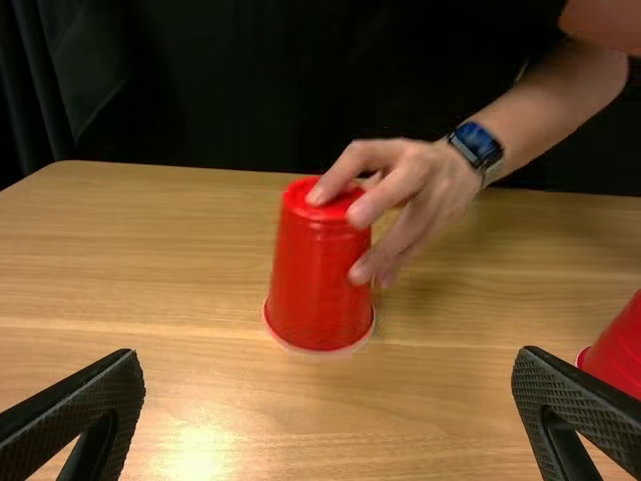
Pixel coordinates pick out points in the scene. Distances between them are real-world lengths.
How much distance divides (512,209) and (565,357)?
288mm

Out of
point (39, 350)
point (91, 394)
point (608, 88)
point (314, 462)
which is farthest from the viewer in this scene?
point (608, 88)

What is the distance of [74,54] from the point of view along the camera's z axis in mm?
578

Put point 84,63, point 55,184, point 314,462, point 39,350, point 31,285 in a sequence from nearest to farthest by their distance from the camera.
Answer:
point 314,462
point 39,350
point 31,285
point 55,184
point 84,63

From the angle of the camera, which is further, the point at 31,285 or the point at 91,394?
the point at 31,285

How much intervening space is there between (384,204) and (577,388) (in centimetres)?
17.0

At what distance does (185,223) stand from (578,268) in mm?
451

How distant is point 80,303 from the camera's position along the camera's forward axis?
1.089 feet

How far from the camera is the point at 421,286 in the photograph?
387 mm

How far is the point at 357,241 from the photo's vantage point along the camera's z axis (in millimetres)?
255

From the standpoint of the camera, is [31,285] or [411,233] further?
[31,285]

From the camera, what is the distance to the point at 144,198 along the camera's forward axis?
0.51 meters

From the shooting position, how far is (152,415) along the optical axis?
0.25 m

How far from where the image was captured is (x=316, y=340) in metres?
0.29

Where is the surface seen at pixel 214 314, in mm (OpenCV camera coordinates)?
(-93, 64, 332)

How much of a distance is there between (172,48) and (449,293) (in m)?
0.52

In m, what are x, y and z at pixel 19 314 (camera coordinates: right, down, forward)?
(-0.248, 0.061, 0.315)

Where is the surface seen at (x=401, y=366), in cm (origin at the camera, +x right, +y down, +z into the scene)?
(5.9, 9.7, 29.6)

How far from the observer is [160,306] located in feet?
1.10

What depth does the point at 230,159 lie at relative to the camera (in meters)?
0.66

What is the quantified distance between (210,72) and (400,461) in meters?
0.57

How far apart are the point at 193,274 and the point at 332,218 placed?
19.3cm

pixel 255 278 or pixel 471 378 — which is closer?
pixel 471 378
